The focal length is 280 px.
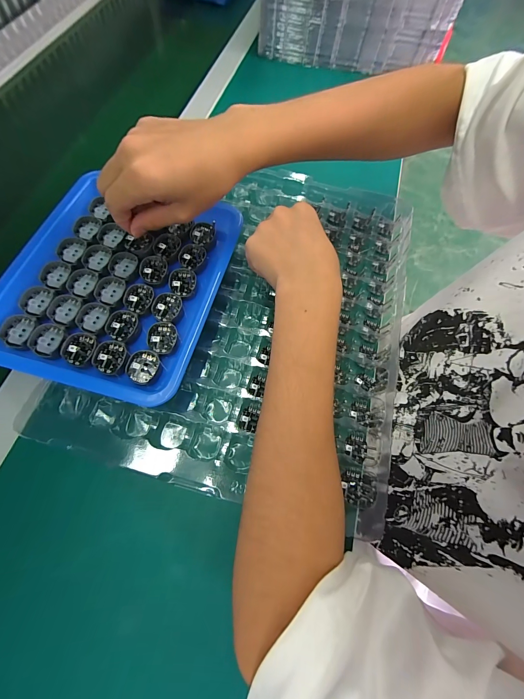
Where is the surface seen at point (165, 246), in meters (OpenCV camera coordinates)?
(-0.097, -0.104, 0.283)

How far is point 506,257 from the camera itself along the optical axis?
0.689ft

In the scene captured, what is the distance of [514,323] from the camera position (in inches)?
8.63

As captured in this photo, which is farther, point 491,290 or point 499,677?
point 491,290

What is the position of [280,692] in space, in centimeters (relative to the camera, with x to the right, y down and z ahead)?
(0.8, 15.4, 12.7)

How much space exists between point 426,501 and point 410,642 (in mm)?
141

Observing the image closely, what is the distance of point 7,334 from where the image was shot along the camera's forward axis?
0.237 m

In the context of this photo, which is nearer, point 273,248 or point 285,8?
point 273,248

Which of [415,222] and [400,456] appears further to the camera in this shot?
[415,222]

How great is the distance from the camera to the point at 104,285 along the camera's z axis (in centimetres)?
26.2

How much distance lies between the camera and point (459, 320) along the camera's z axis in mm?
242

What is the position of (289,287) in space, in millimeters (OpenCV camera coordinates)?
(21, -46, 209)

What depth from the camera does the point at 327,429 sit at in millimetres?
181

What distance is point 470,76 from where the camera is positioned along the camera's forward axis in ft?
0.769

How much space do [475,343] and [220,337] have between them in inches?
9.15

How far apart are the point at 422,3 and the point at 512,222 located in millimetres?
418

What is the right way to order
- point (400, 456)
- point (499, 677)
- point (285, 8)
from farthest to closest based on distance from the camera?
point (285, 8)
point (400, 456)
point (499, 677)

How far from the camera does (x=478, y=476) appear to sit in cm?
22.0

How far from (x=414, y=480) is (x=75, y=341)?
1.071ft

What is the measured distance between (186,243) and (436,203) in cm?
157.3

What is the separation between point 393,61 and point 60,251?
2.012 feet

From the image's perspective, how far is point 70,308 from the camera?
0.251m

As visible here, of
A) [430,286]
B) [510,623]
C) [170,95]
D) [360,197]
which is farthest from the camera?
[170,95]
